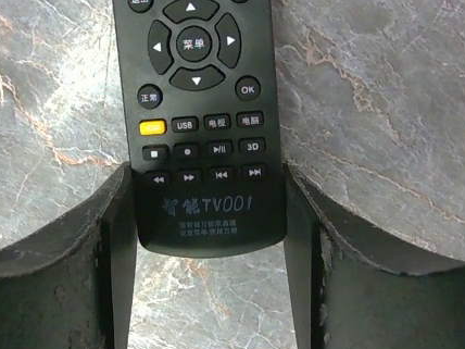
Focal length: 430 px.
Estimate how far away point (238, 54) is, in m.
0.128
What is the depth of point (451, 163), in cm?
15.0
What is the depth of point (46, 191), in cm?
15.8
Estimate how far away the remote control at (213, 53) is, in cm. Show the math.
Actual span ≈ 4.7 cm
Edge pixels: (119, 61), (273, 49)
Span in the image = sqrt((273 - 119)^2 + (61 - 49)^2) = 154 px
Depth = focal length * actual span / span in the image = 430 * 4.7 / 154 = 13.1 cm
